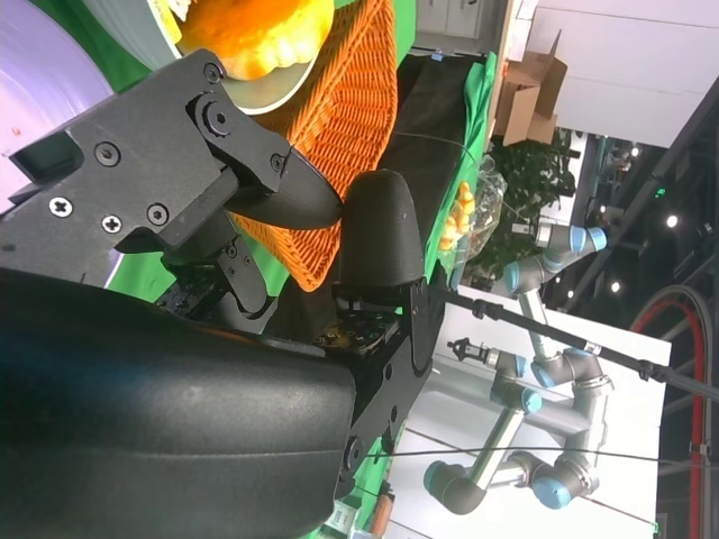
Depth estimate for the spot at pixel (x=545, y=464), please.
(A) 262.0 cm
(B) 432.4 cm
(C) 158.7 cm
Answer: C
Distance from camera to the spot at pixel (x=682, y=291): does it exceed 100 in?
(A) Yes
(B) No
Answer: A
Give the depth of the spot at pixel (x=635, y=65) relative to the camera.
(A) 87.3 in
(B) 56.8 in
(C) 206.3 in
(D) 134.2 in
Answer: A
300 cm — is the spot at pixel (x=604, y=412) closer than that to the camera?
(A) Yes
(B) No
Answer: A
